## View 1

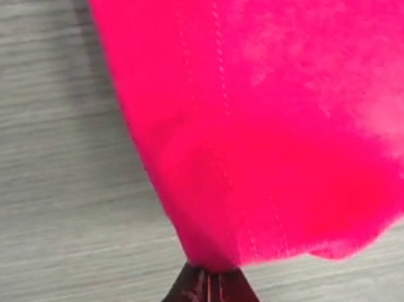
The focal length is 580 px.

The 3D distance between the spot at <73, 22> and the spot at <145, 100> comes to 0.9 inches.
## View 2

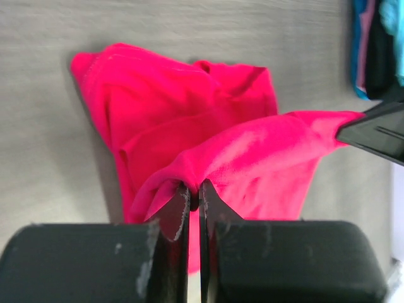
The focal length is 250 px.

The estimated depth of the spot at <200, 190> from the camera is 4.9 inches.
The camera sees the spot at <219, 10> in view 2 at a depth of 11.2 inches.
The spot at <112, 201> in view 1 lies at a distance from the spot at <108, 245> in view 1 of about 0.8 inches.
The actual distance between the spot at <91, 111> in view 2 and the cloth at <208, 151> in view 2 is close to 4.5 inches.
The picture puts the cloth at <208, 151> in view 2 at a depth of 6.2 inches.
